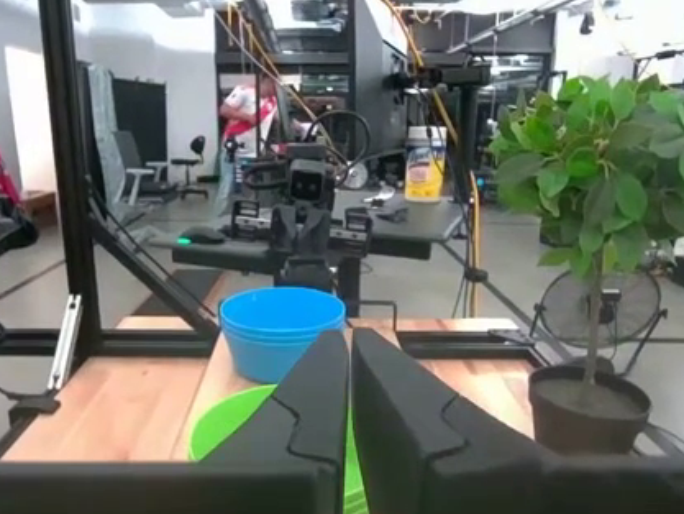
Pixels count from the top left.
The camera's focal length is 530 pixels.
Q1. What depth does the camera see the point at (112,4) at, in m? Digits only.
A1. 5.097

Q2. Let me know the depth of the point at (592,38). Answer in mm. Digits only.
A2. 5248

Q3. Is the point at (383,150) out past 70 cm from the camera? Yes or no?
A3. Yes.

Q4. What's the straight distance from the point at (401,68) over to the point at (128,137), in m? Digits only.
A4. 3.822

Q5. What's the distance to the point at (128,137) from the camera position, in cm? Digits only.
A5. 458.2

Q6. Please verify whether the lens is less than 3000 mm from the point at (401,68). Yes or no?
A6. Yes.

